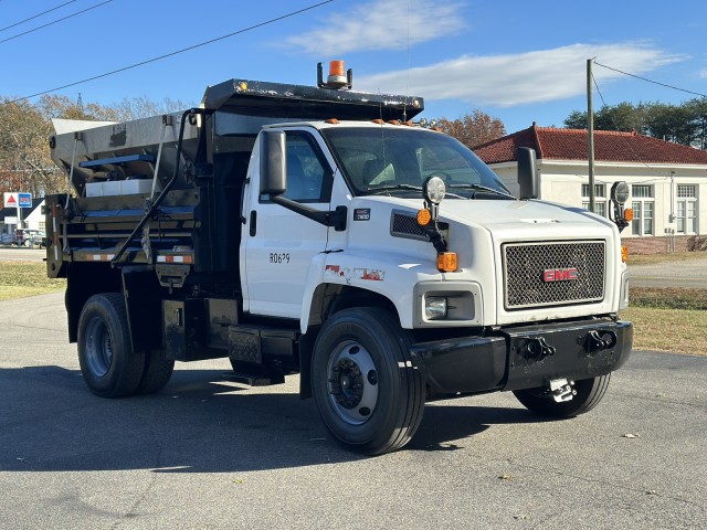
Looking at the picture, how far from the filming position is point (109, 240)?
29.7 feet

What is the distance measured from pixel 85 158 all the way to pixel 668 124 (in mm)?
72685

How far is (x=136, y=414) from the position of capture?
8016mm

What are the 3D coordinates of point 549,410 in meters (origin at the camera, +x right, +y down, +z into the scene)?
(1.68, 1.24, 7.37)

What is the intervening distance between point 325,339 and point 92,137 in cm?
456

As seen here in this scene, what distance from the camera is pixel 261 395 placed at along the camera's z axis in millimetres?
8828

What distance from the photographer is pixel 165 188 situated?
26.8 feet

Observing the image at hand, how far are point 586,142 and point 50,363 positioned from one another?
32.6 m

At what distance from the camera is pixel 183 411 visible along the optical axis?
8.11 meters

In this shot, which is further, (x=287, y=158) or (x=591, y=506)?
(x=287, y=158)

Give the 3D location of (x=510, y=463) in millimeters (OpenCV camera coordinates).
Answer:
(1097, 1382, 6000)

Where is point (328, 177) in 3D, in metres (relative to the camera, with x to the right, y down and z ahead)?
(-0.20, -0.70, 6.82)

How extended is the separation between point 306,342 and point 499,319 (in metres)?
1.67

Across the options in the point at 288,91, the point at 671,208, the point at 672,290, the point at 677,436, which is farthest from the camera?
the point at 671,208

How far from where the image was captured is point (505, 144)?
126 ft

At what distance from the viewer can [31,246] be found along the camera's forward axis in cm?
6981

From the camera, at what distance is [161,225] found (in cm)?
825

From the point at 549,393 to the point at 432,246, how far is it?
1765 mm

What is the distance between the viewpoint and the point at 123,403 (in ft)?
28.2

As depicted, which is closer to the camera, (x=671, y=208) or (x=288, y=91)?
(x=288, y=91)

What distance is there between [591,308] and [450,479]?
1734 millimetres

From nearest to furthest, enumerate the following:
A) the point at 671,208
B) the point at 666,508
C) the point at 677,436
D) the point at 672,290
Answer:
the point at 666,508
the point at 677,436
the point at 672,290
the point at 671,208
